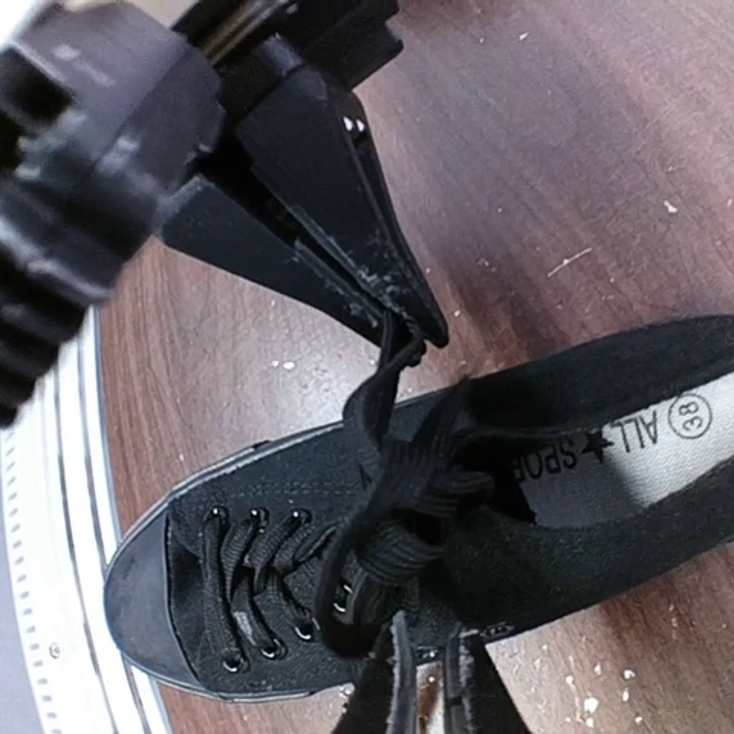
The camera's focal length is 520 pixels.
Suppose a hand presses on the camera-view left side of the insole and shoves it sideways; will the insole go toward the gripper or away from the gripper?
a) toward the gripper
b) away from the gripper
b) away from the gripper
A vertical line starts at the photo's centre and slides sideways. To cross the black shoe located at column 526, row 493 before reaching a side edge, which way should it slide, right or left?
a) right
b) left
a) right
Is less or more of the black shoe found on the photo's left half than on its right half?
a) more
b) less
b) less
